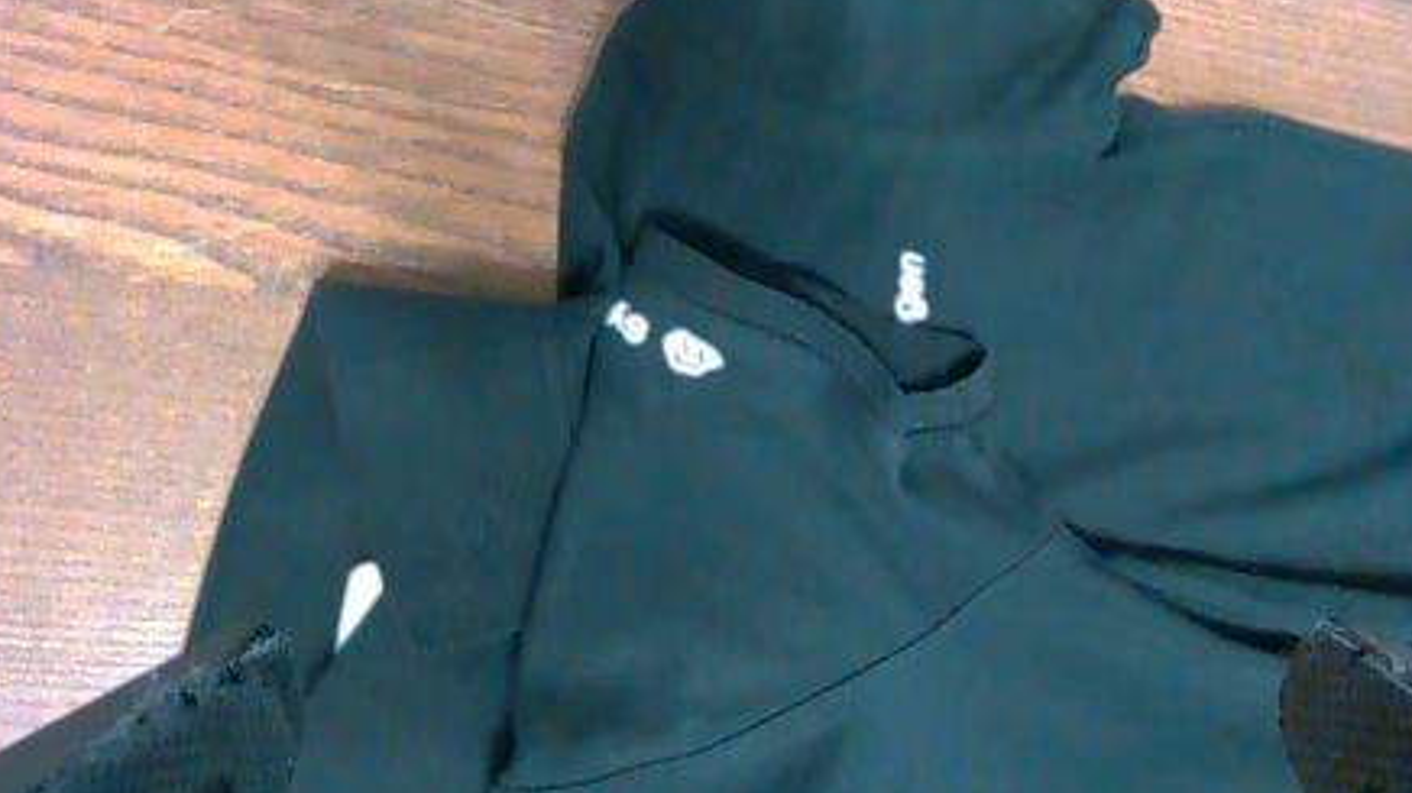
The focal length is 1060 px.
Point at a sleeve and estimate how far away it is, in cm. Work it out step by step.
Pixel: (406, 454)
Edge pixels: (216, 545), (523, 612)
Span in the image = sqrt((523 - 216)**2 + (612 - 545)**2) = 314 px
Physical span ~ 8.7 cm
Depth = focal length * physical span / span in the image = 1060 * 8.7 / 314 = 29.4 cm
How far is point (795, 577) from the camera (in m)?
0.335
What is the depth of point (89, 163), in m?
0.307
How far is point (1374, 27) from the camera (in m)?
0.478
